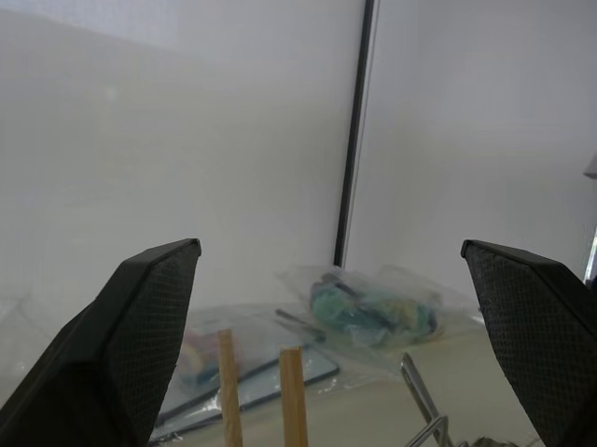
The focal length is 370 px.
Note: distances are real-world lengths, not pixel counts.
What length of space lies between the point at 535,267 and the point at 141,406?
8.2 centimetres

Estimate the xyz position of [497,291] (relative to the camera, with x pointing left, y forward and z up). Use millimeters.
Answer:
(-47, 85, -15)

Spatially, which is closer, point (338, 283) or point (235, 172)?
point (338, 283)

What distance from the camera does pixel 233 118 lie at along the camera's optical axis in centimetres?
78.5

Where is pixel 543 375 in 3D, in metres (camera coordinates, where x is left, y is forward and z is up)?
(-0.047, 0.070, -0.029)

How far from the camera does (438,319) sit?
63.0 cm

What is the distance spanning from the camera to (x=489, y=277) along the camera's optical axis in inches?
3.49

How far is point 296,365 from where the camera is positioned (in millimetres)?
132

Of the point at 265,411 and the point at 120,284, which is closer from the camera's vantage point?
the point at 120,284

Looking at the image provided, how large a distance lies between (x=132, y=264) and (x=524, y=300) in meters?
0.082

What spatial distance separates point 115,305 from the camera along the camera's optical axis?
0.064 meters

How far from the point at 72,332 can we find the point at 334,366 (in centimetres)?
48.6

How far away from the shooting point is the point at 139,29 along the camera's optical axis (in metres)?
0.663

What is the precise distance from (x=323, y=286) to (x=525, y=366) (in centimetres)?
54.7

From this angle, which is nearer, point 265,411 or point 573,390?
point 573,390

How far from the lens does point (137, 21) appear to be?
659 millimetres

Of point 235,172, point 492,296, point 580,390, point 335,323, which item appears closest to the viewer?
point 580,390

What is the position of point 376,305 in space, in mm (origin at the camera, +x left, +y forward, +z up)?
(-122, 575, -126)

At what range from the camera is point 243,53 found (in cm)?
77.2

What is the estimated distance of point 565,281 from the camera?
7.2cm

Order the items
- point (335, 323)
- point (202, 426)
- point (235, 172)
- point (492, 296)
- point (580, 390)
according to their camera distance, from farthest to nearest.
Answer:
1. point (235, 172)
2. point (335, 323)
3. point (202, 426)
4. point (492, 296)
5. point (580, 390)

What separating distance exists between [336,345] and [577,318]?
513 mm

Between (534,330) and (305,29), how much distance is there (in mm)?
889
